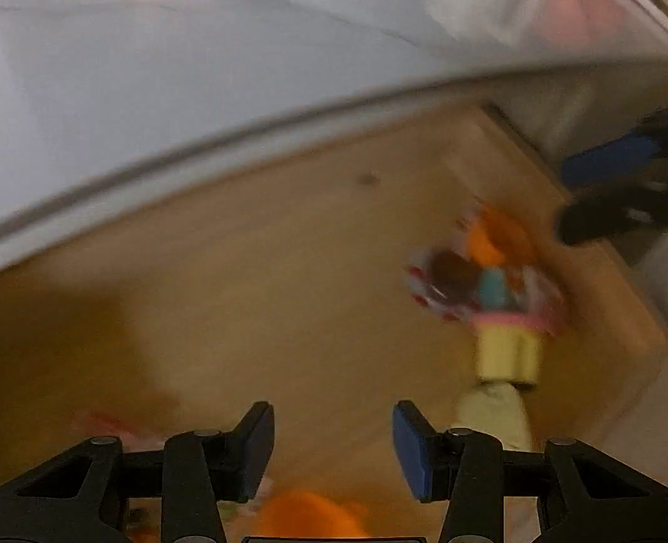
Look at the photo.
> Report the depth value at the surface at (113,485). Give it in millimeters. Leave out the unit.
72
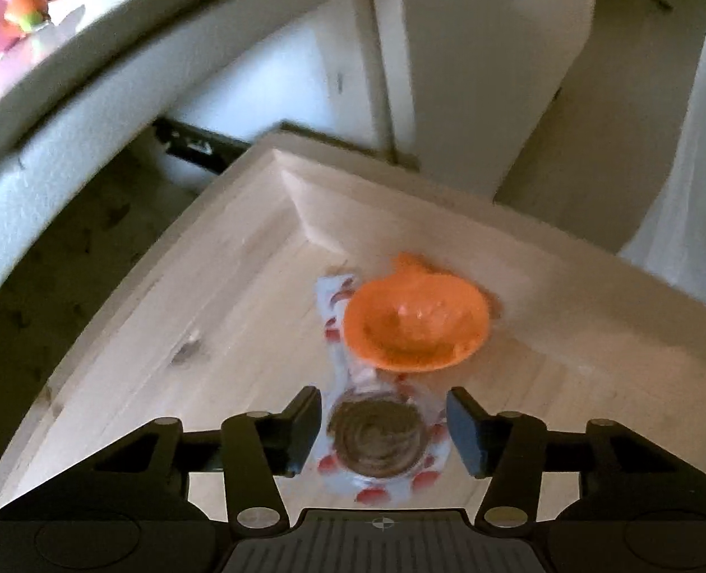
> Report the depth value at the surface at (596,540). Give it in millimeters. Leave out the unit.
47
